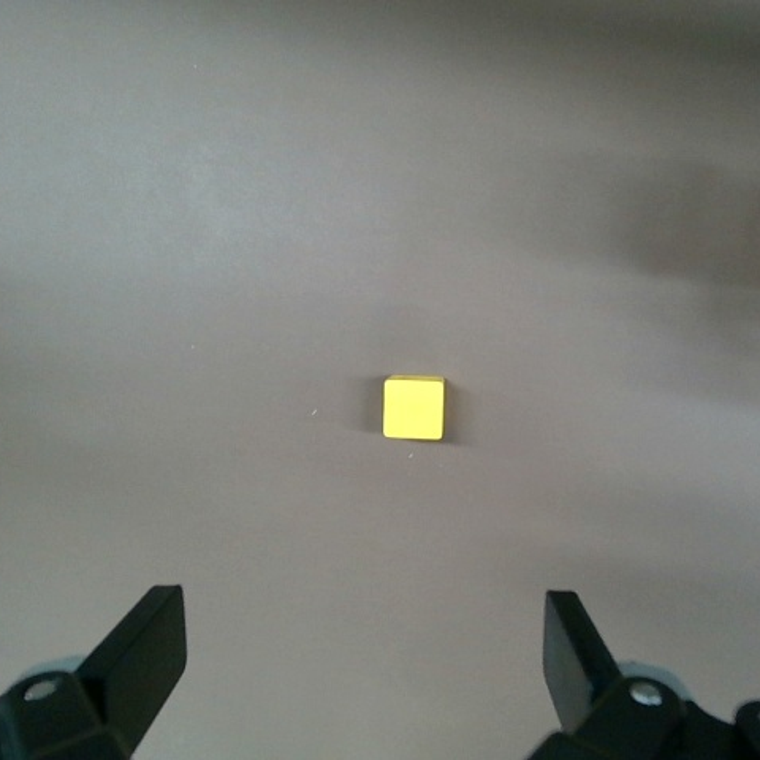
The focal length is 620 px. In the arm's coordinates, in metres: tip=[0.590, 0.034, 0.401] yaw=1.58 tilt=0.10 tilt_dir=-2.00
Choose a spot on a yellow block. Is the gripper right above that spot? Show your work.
Yellow block: at (415, 396)
Going straight down, the gripper lands at: (432, 421)
Gap right in the image ≈ -0.014 m
Gap up in the image ≈ 0.021 m
Image right, in the arm's axes = (cos(yaw), sin(yaw)) = (cos(1.58), sin(1.58)) = (-0.009, 1.000)
Image up, in the arm's axes = (-sin(yaw), cos(yaw)) = (-1.000, -0.009)
Move = gap right × image right + gap up × image up = -0.014 × (-0.009, 1.000) + 0.021 × (-1.000, -0.009) = (-0.021, -0.014) m
Goal = tip + move = (0.590, 0.034) + (-0.021, -0.014) = (0.569, 0.020) m
Distance to move = √((-0.021)² + (-0.014)²) = 0.025 m
Lined up (within 0.02 m)? 0.025 ≥ 0.02, so no
